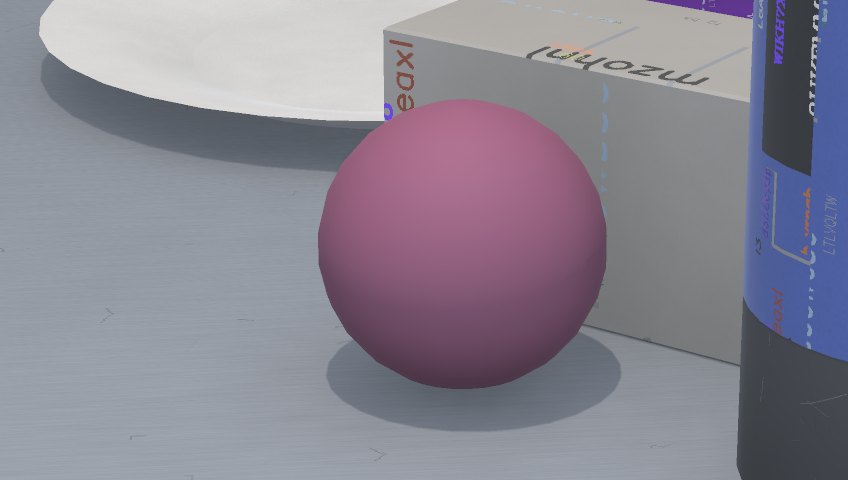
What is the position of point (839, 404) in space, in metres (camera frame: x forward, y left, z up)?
(0.534, -0.084, -0.033)

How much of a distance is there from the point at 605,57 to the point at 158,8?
28.8 centimetres

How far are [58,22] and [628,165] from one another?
0.283m

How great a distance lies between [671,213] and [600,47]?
4.7 cm

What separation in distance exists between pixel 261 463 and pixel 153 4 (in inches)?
13.46

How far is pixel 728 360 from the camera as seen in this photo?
630 millimetres

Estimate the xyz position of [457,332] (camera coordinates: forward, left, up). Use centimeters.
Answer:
(58.5, -0.7, -2.0)

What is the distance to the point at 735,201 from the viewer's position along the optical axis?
24.23 inches

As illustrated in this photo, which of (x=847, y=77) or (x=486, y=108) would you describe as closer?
(x=847, y=77)

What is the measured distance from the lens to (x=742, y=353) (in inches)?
22.29

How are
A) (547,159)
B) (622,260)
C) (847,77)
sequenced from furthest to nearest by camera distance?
(622,260) > (547,159) > (847,77)

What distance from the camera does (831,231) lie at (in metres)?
0.524

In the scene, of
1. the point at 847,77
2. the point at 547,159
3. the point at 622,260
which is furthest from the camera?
the point at 622,260

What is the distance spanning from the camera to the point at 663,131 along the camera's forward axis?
62.2cm

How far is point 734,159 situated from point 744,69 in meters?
0.027

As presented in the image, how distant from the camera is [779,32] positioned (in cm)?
52.5

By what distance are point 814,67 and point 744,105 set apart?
0.090m

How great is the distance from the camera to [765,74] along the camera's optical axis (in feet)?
1.752

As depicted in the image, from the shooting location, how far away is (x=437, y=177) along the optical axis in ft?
1.912

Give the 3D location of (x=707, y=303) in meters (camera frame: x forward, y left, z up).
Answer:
(0.628, -0.067, -0.015)

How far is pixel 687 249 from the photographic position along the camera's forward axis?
24.70 inches

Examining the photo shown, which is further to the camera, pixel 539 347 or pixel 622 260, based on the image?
pixel 622 260
